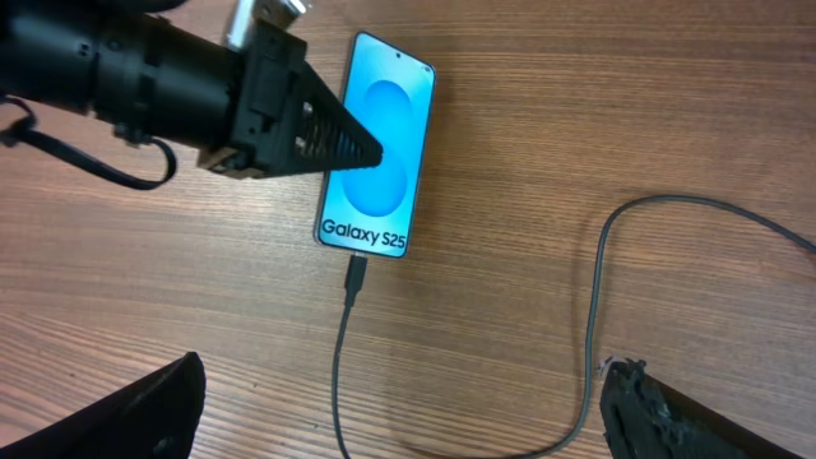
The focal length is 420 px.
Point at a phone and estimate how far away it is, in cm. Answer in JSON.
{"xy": [370, 195], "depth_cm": 28.4}
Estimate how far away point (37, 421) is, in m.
0.403
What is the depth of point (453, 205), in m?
0.322
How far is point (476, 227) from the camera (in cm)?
31.7
